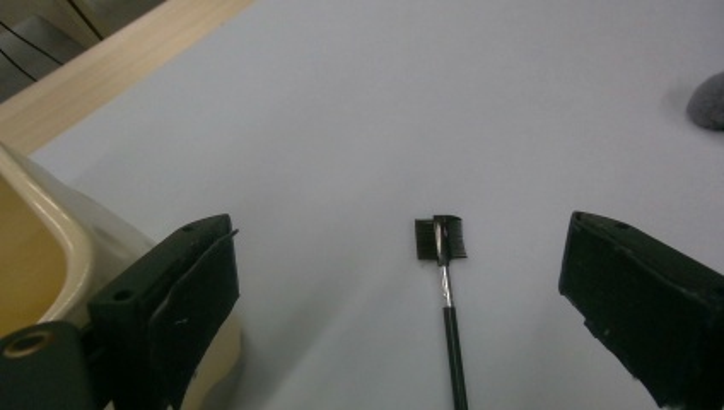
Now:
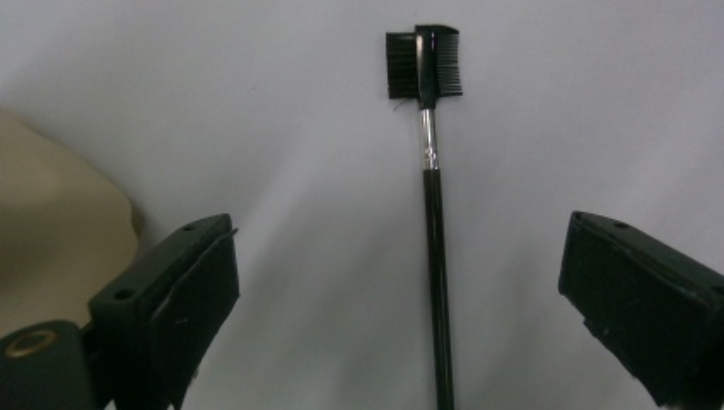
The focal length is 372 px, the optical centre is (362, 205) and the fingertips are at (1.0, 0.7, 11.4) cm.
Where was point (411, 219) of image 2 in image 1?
[435, 342]
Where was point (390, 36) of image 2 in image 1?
[417, 221]
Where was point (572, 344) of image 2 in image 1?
out of view
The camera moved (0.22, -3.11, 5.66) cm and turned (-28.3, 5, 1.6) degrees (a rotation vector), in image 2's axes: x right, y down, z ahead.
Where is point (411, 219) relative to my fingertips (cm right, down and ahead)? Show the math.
Match in image 1: (435, 342)
Lens distortion: small
Without the rotation = (435, 342) rotated by (28.3, -5, -1.6) degrees = (399, 150)
Disparity in y = 150 - 219 = -69 px
Pixels from centre = 150 - 205 = -55 px
Depth = (focal length * move down - pixels from centre * move ahead) / disparity = (372 * (-3.11) - (-55) * 5.66) / (-69) = (-1156.92 - (-311.3)) / (-69) = -845.62 / (-69) = 12.3 cm
Right of the camera = (x - centre x) * depth / focal length = (411 - 362) * 12.3 / 372 = 1.6 cm
Down from the camera = (y - centre y) * depth / focal length = (219 - 205) * 12.3 / 372 = 0.5 cm
From the fingertips = (right, down, depth) - fingertips = (1.6, 0.5, 12.3) - (1.0, 0.7, 11.4) = (0.6, -0.2, 0.9) cm
Between the fingers? maybe
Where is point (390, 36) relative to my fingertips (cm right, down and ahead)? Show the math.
Match in image 1: (417, 221)
Lens distortion: small, but there's too little parallax to triangulate reliably
Depth by eye: about 12.8 cm
Right of the camera = (x - centre x) * depth / focal length = (390 - 362) * 12.8 / 372 = 1.0 cm
Down from the camera = (y - centre y) * depth / focal length = (36 - 205) * 12.8 / 372 = -5.8 cm
From the fingertips = (right, down, depth) - fingertips = (1.0, -5.8, 12.8) - (1.0, 0.7, 11.4) = (0.0, -6.5, 1.4) cm
Between the fingers? no
